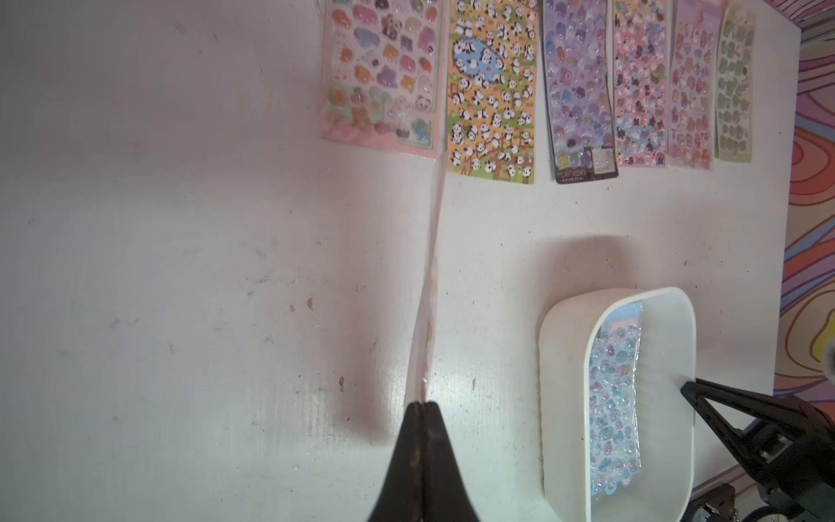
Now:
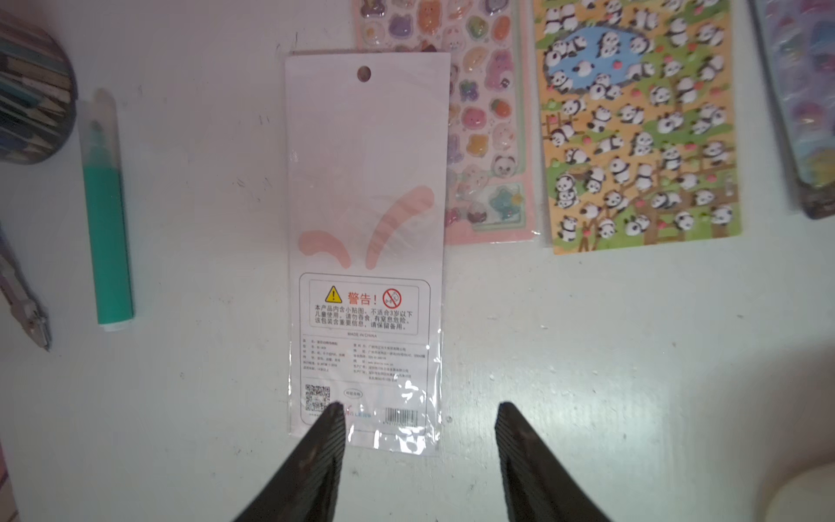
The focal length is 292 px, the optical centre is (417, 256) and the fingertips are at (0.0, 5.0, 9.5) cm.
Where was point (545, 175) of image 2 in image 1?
[447, 119]
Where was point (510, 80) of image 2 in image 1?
[433, 49]
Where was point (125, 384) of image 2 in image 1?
out of view
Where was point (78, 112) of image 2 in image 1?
out of view
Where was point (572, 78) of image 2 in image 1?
[466, 66]
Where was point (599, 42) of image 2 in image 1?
[481, 52]
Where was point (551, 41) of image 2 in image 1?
[457, 38]
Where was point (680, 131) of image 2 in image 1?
[513, 120]
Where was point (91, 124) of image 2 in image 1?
out of view
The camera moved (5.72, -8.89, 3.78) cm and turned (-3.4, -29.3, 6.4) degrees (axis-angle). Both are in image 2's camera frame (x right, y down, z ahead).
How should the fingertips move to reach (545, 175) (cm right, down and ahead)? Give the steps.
In image 1: (447, 119)
Lens distortion: small, but non-square pixels can throw off triangulation
Depth by eye ≈ 16.3 cm
Right of the camera ≈ 7.1 cm
Down from the camera ≈ -4.2 cm
Offset = (right, down, depth) − fingertips = (7.1, -4.2, 16.3) − (0.0, 5.0, 9.5) = (7.1, -9.2, 6.8) cm
Between the fingers? no
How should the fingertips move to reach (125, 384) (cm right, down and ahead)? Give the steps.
In image 1: out of view, so can't triangulate
Depth by eye ≈ 20.5 cm
Right of the camera ≈ -20.6 cm
Down from the camera ≈ 8.4 cm
Offset = (right, down, depth) − fingertips = (-20.6, 8.4, 20.5) − (0.0, 5.0, 9.5) = (-20.6, 3.4, 11.0) cm
Between the fingers? no
